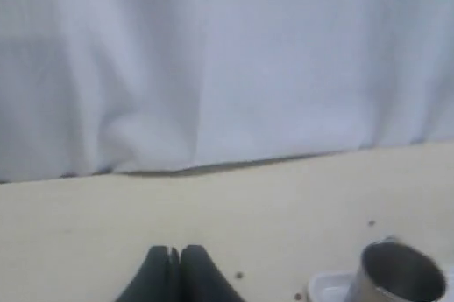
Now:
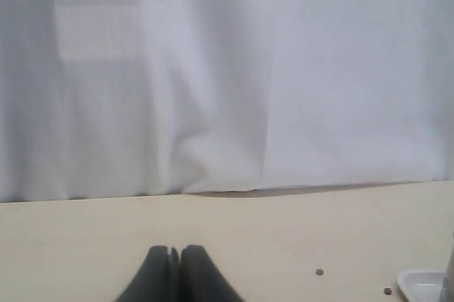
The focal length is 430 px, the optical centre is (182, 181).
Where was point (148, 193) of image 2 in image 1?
[76, 173]
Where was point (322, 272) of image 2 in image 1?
[241, 276]
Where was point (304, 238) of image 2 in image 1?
[229, 231]
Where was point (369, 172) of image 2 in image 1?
[298, 147]
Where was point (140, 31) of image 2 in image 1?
[53, 6]
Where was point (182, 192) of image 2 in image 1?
[112, 171]
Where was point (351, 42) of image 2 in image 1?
[287, 20]
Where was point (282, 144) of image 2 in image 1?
[214, 126]
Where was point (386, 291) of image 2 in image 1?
[297, 296]
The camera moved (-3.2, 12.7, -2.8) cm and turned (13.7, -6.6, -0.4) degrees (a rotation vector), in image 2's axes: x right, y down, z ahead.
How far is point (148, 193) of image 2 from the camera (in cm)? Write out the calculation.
Match in image 1: (76, 173)
Lens distortion: small
With the camera's turn undone = (76, 173) rotated by (-13.7, 6.6, 0.4) degrees = (125, 276)
Shift in y = 276 - 193 = 83 px
Pixels from centre = 276 - 181 = 95 px
Depth = (focal length * move down - pixels from centre * move ahead) / shift = (430 * 12.7 - 95 * (-2.8)) / 83 = (5461 - (-266)) / 83 = 5727 / 83 = 69.0 cm
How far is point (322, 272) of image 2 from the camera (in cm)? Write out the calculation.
Match in image 1: (241, 276)
Lens distortion: small
With the camera's turn undone = (241, 276) rotated by (-13.7, 6.6, 0.4) degrees = (299, 397)
Shift in y = 397 - 272 = 125 px
Pixels from centre = 397 - 181 = 216 px
Depth = (focal length * move down - pixels from centre * move ahead) / shift = (430 * 12.7 - 216 * (-2.8)) / 125 = (5461 - (-604.8)) / 125 = 6065.8 / 125 = 48.5 cm
